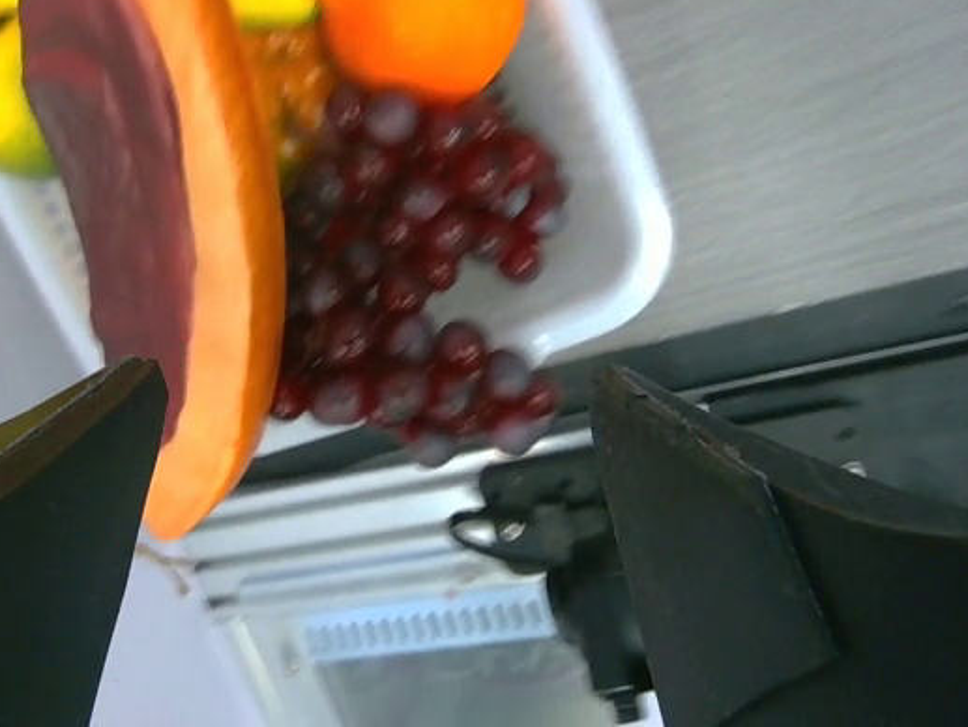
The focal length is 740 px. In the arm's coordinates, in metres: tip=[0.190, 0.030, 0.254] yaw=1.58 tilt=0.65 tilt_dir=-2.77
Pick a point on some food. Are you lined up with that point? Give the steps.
Food: at (410, 280)
Where the gripper would land, going straight down: (473, 234)
Offset right in the picture ≈ -0.021 m
Offset up in the picture ≈ -0.016 m
Picture right, in the arm's axes = (cos(yaw), sin(yaw)) = (cos(1.58), sin(1.58)) = (-0.009, 1.000)
Picture up, in the arm's axes = (-sin(yaw), cos(yaw)) = (-1.000, -0.009)
Move = offset right × picture right + offset up × picture up = -0.021 × (-0.009, 1.000) + (-0.016) × (-1.000, -0.009) = (0.016, -0.021) m
Target = tip + move = (0.190, 0.030) + (0.016, -0.021) = (0.206, 0.009) m
Distance to move = √(0.016² + (-0.021)²) = 0.026 m
Lined up (within 0.02 m)? 0.026 ≥ 0.02, so no
